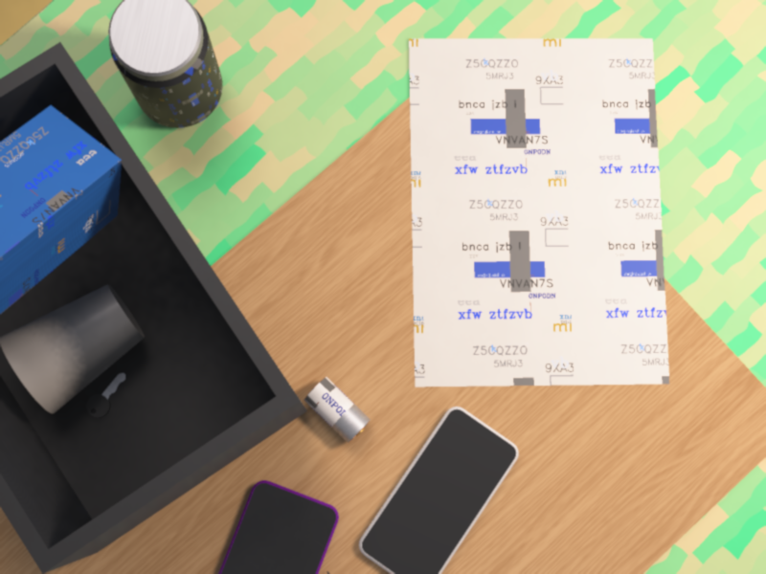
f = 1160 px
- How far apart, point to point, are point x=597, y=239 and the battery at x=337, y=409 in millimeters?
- around 261 mm
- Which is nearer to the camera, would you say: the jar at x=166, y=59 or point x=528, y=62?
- the jar at x=166, y=59
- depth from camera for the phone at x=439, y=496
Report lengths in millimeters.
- around 931 mm
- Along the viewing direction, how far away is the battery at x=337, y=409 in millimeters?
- around 920 mm
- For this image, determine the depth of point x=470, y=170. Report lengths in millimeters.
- around 979 mm
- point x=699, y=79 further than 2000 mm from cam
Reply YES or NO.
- NO
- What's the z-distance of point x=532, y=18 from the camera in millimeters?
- around 1003 mm
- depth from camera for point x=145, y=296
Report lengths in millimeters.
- around 951 mm
